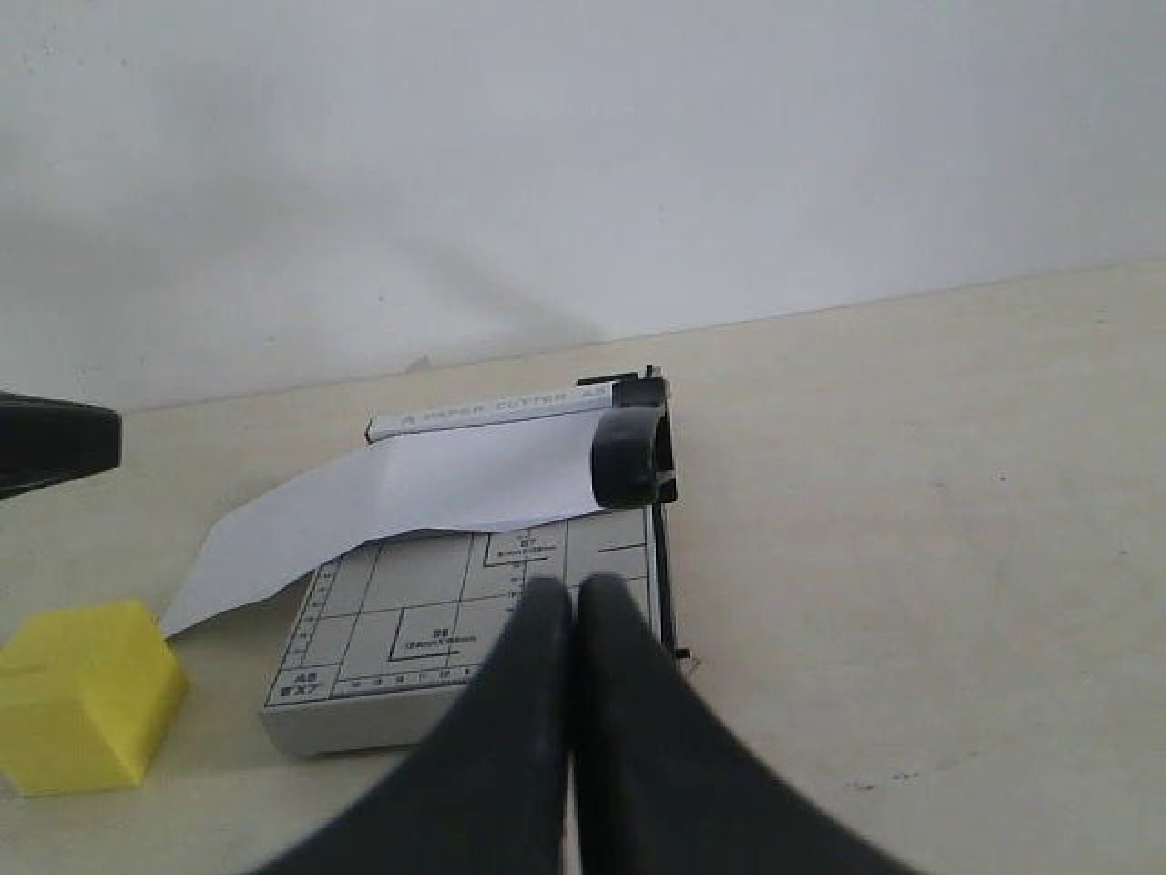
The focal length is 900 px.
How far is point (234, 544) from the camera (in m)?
0.55
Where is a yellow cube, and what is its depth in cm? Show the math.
Position in the image: (92, 675)
Edges: (93, 607), (93, 788)
Size in pixels = 788 - 607 = 181 px
Actual size ≈ 8.3 cm
Distance = focal length × actual size / size in pixels = 900 × 8.3 / 181 = 41.3 cm
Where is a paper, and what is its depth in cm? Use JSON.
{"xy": [507, 474], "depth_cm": 51.1}
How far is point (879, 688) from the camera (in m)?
0.39
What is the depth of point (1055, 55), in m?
0.57
